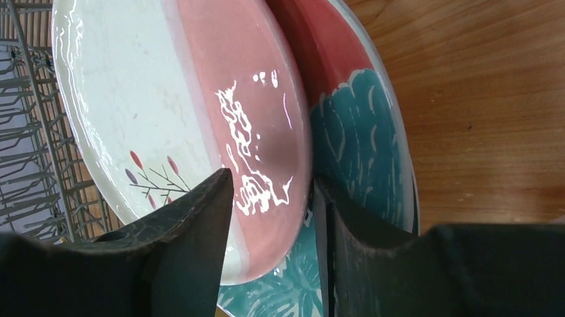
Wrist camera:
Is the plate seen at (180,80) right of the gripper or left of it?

left

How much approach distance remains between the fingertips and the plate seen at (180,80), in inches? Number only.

1.9

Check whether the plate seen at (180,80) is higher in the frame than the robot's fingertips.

yes

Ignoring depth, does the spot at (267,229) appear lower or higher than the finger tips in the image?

lower

